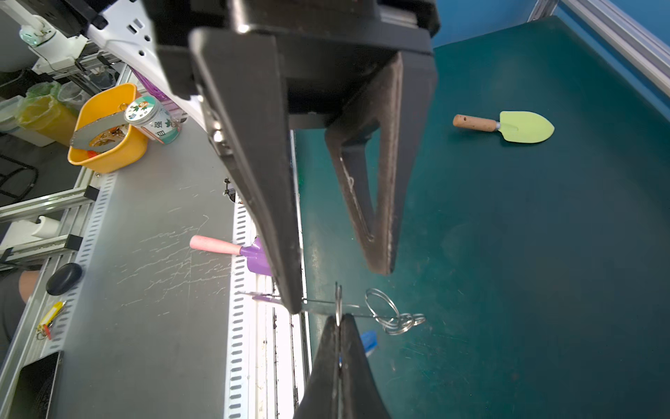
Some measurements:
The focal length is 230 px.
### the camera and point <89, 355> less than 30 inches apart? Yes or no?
yes

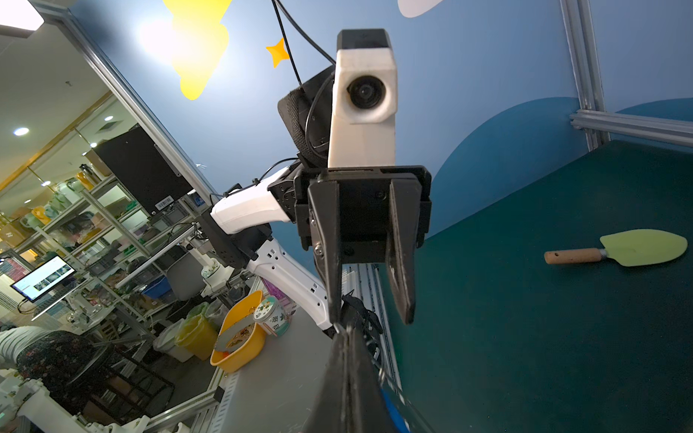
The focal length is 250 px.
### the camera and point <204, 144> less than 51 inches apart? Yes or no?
yes

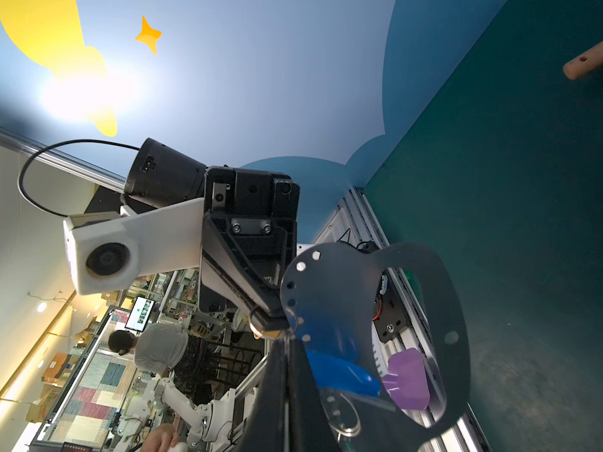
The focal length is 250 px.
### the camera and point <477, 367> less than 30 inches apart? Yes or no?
yes

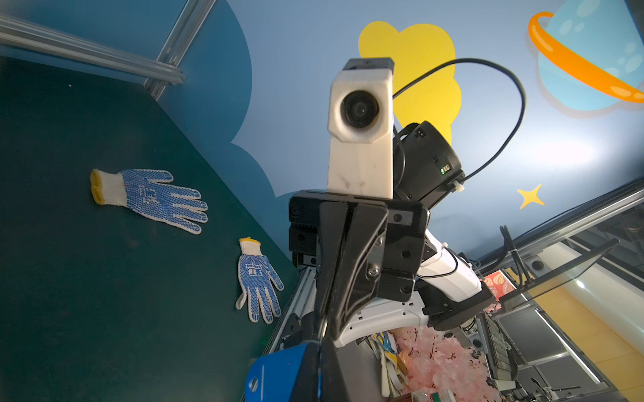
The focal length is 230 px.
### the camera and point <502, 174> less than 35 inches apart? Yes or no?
yes

